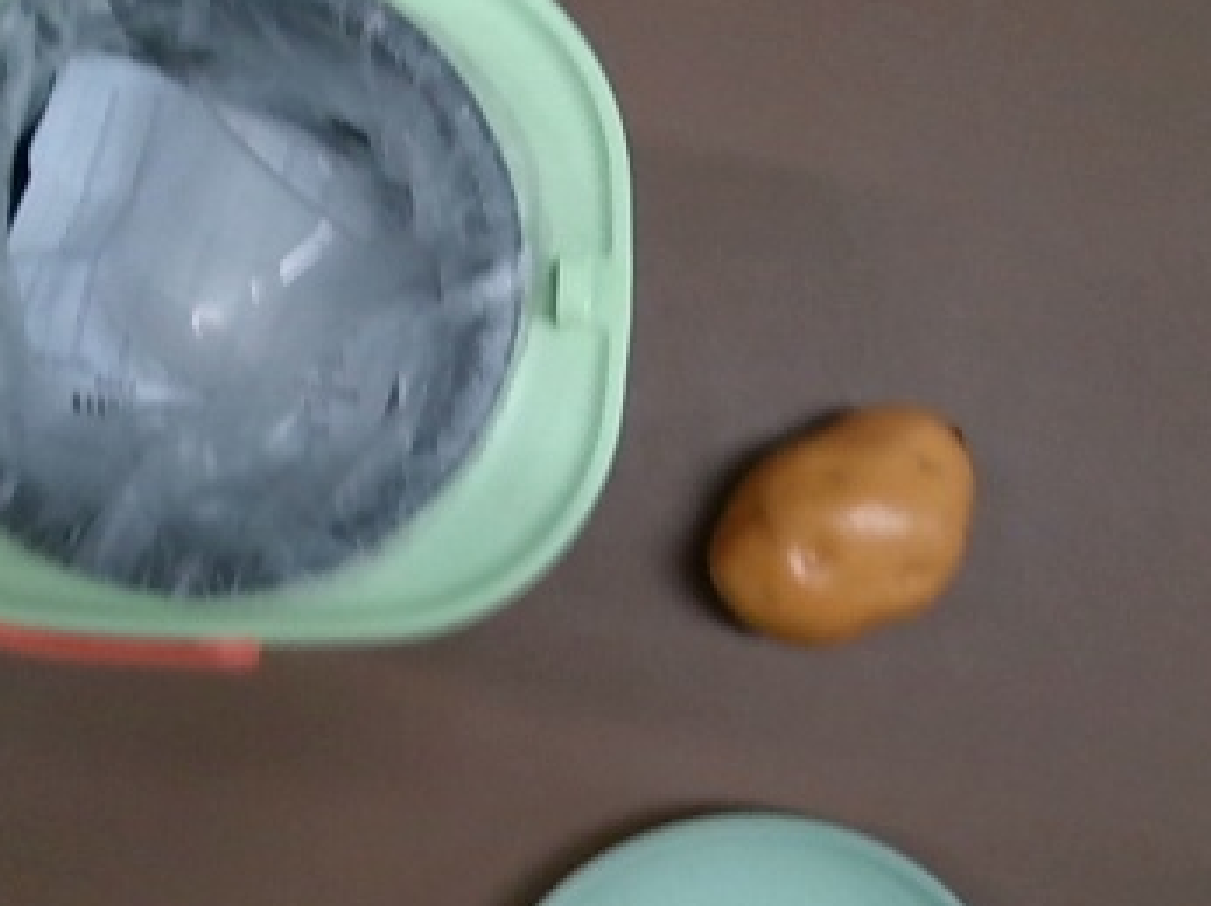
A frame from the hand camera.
### Quick one: is the potato @ (841, 536) under 160 mm wide?
yep

